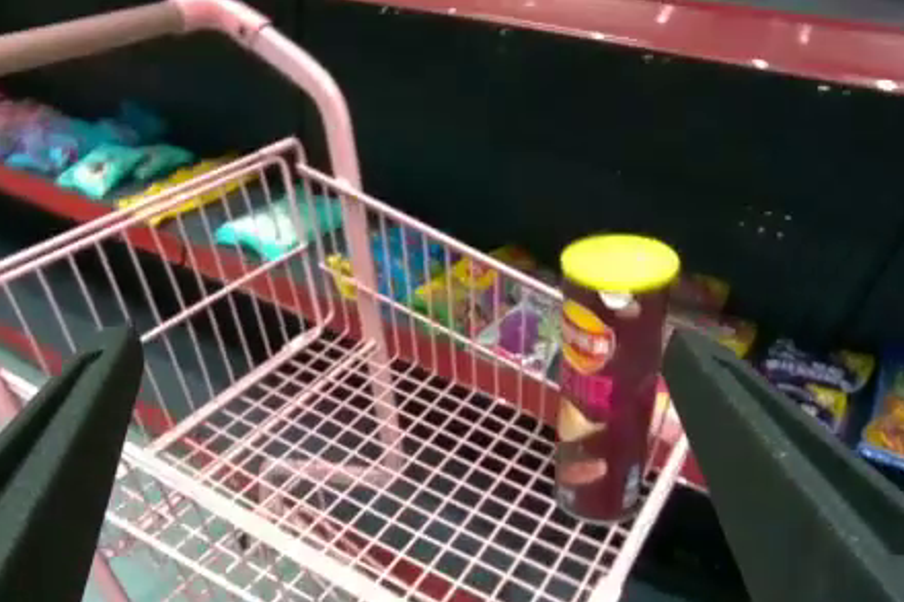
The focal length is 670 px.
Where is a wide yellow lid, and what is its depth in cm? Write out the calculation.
Pixel: (615, 264)
Edge pixels: (561, 264), (679, 264)
Size in the image = 679 - 561 = 118 px
Actual size ≈ 7.1 cm
Depth = focal length × actual size / size in the image = 670 × 7.1 / 118 = 40.3 cm
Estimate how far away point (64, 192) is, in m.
1.168
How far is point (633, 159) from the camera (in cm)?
88.6
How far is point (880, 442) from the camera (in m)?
0.692
